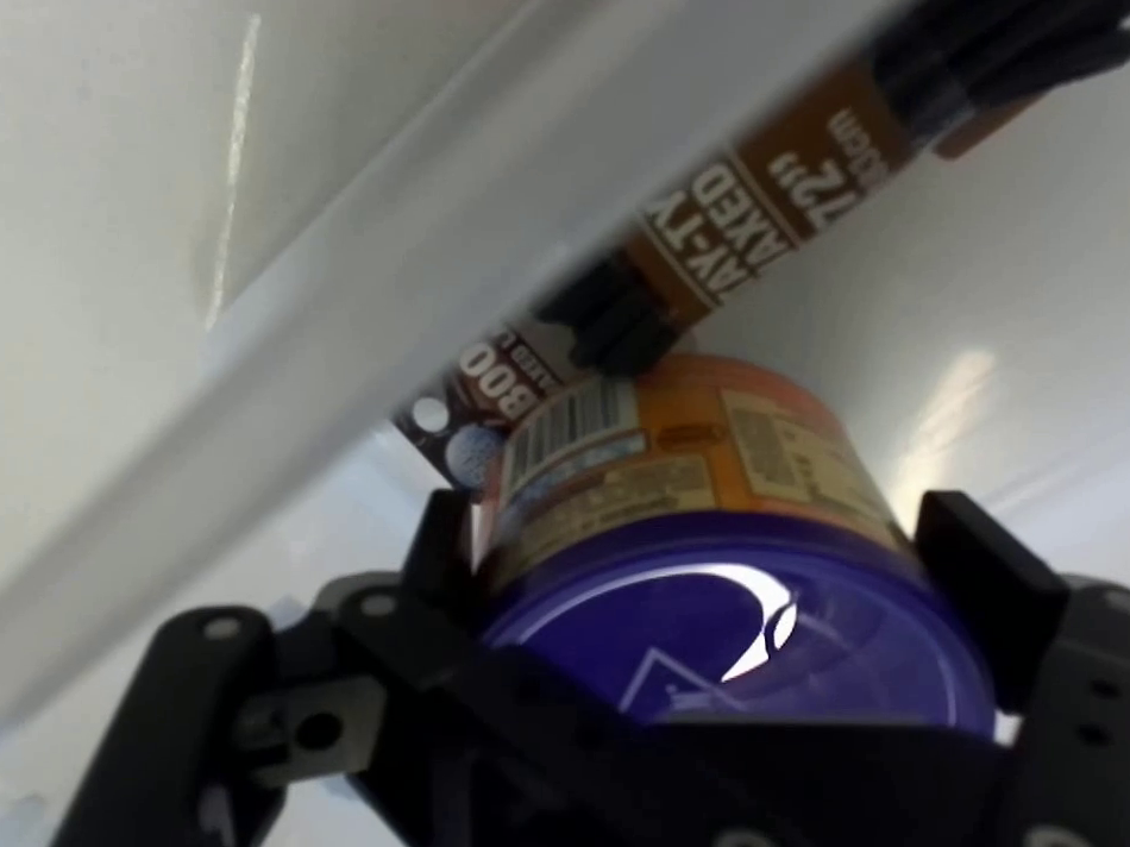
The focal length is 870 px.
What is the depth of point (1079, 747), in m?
0.082
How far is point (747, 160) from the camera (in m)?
0.145
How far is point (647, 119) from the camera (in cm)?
17.3
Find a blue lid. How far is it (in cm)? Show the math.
Position in the image: (727, 553)
Edge pixels: (499, 610), (957, 626)
Size in pixels = √((957 - 499)² + (626 - 610)²) = 458 px
Real size ≈ 6.6 cm
Distance = focal length · real size / size in pixels = 870 · 6.6 / 458 = 12.5 cm
